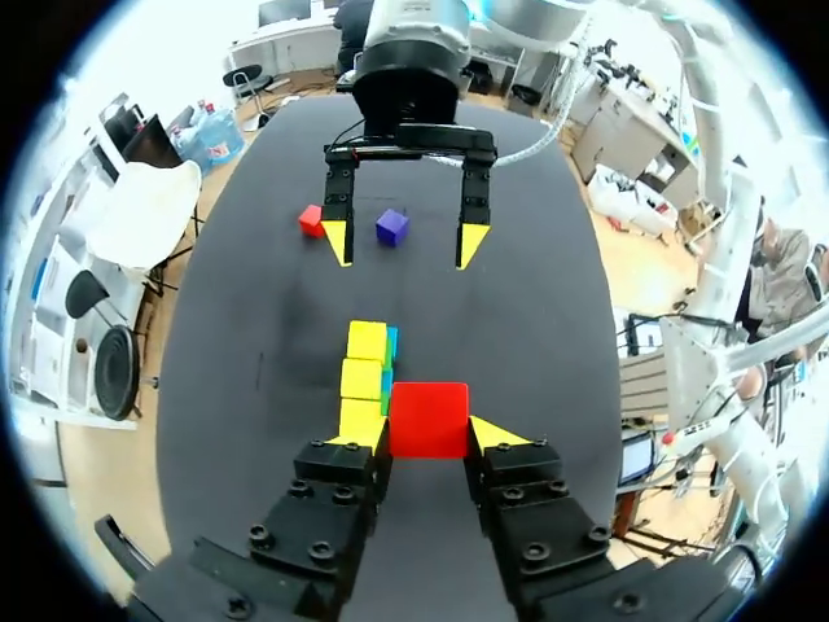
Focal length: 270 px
- Can the hand, opened 2cm, get around the yellow cube at (367, 336)?
- No.
- Out of the purple cube at (393, 226) and the yellow cube at (367, 336), which one is the farther away?
- The purple cube.
